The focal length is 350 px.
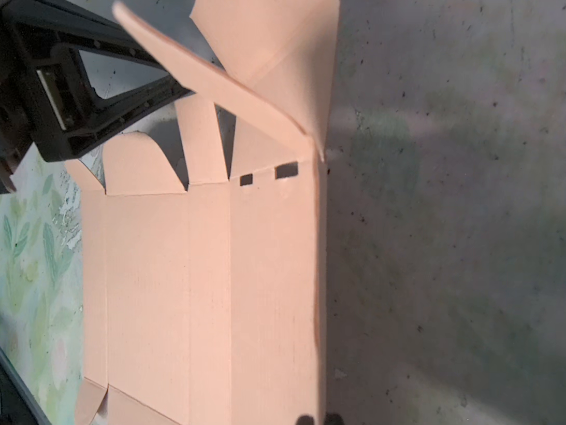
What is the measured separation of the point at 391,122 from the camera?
6.19 inches

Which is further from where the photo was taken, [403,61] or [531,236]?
[403,61]

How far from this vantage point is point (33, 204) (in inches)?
16.39

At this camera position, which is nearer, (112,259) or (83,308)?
(112,259)

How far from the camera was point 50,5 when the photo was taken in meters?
0.183

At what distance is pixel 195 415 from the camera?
0.674 feet

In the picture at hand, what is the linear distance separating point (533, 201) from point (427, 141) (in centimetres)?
4.6

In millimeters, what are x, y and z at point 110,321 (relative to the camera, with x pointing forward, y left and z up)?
(284, 133, -81)

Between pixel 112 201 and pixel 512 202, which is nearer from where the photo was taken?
pixel 512 202

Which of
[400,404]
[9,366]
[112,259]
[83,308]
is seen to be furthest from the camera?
[9,366]

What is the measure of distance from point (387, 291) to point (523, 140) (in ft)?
0.251

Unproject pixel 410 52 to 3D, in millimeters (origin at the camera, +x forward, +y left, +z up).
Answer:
(155, -58, 66)

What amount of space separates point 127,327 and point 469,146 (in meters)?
0.252

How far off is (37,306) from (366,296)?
1.245ft

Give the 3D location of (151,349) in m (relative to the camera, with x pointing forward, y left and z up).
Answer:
(0.243, 0.088, -0.088)

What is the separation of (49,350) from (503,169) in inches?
16.26

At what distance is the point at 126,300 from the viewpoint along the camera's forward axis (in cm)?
26.8

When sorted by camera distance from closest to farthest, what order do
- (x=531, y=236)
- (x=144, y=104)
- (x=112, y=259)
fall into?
1. (x=531, y=236)
2. (x=144, y=104)
3. (x=112, y=259)

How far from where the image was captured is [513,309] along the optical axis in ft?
0.391

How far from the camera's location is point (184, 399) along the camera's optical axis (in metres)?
0.217

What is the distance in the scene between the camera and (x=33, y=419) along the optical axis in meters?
0.361

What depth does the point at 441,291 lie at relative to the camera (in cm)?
13.6

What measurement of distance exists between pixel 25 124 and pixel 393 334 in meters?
0.193
